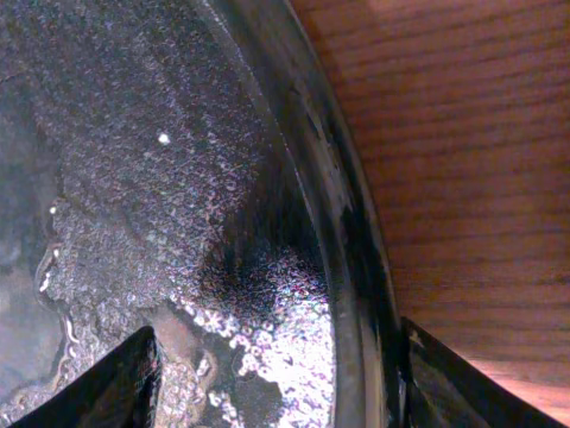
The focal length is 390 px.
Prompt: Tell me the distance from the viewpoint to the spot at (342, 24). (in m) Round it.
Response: Maybe 0.09 metres.

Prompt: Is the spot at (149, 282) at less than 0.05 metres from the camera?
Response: Nope.

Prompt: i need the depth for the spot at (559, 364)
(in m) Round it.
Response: 0.09 metres, roughly.

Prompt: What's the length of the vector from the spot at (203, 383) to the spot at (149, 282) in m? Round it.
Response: My estimate is 0.03 metres.

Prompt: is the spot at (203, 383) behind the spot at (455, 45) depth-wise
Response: Yep.

